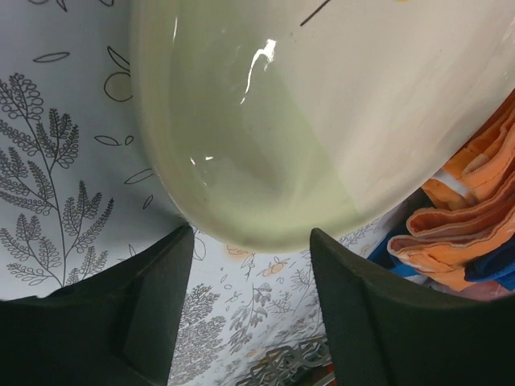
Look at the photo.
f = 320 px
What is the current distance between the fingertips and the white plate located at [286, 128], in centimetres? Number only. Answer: 5.2
